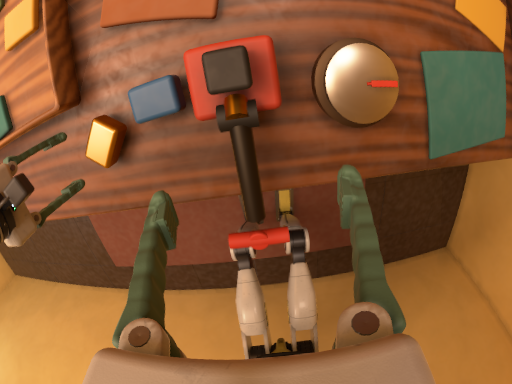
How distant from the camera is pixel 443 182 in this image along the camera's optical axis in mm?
1317

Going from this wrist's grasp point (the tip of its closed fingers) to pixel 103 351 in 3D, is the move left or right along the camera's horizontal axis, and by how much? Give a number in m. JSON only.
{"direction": "left", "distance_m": 0.046}

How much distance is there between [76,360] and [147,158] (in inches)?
73.48

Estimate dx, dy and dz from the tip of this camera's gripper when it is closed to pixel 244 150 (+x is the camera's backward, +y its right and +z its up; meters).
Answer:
(-0.177, -0.016, 0.066)

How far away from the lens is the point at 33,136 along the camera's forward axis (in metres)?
0.421

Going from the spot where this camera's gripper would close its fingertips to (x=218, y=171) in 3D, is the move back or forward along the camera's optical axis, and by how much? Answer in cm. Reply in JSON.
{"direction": "forward", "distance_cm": 29.9}

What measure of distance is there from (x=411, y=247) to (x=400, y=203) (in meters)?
0.496

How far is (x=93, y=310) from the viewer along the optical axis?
5.118 feet

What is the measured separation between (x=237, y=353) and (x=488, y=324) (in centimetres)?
173.4

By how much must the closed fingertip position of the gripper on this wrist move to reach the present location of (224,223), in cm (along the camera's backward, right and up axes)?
(-125.6, -19.2, -19.0)

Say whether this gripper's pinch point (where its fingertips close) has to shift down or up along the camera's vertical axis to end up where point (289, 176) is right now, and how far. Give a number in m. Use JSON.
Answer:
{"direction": "up", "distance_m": 0.035}

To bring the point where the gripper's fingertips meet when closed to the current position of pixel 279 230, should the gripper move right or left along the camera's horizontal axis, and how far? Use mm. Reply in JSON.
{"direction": "right", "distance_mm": 44}

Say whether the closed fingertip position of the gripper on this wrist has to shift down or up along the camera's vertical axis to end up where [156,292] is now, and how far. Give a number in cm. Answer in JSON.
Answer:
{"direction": "down", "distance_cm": 4.5}

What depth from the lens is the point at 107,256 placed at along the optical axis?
161.9 cm

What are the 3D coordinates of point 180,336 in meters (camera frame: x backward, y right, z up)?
(-1.360, -0.520, -0.995)

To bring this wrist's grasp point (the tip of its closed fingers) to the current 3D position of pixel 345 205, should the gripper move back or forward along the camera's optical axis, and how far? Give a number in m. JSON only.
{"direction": "back", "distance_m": 0.041}

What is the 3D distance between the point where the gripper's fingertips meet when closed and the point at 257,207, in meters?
0.220

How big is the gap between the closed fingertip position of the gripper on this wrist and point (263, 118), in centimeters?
28.7

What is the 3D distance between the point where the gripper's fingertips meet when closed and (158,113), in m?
0.292

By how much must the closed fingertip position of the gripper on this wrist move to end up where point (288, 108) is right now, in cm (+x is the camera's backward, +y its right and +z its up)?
(-24.1, 6.2, 15.8)
